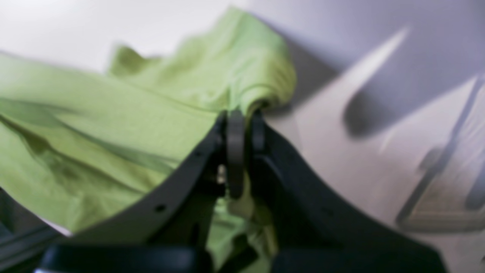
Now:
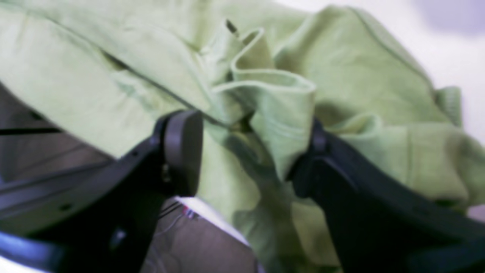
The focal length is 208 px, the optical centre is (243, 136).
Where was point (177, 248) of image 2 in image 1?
out of view
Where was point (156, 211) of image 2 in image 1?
on the gripper
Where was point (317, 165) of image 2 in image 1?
on the gripper
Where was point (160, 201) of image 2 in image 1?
on the gripper
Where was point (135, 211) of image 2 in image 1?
on the gripper
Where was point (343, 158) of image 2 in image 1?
on the gripper
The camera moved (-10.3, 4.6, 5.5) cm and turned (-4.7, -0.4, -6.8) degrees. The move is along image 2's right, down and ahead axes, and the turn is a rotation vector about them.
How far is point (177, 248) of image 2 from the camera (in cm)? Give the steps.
In image 1: out of view, so can't triangulate
Depth by eye ≈ 101.7 cm
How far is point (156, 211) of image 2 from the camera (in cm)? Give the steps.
In image 1: it moves with the camera, so can't triangulate
Depth by eye ≈ 8.2 cm
